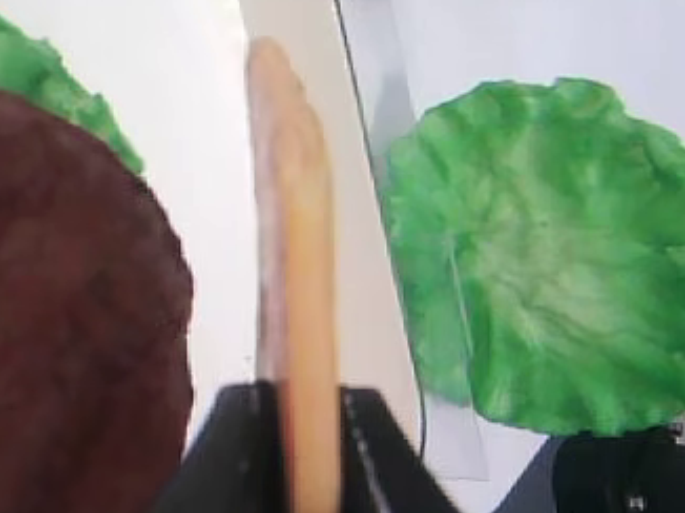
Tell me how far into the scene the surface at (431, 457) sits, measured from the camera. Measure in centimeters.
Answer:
About 31.5 cm.
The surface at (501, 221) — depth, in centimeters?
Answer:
It's 31.9 cm away.
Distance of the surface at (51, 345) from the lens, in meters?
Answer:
0.161 m, roughly.
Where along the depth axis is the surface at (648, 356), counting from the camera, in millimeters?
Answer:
The camera is 318 mm from the surface at (648, 356).
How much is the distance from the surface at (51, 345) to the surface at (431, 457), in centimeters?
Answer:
Best guess: 17.6 cm.
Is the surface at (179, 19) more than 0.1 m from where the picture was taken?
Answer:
yes
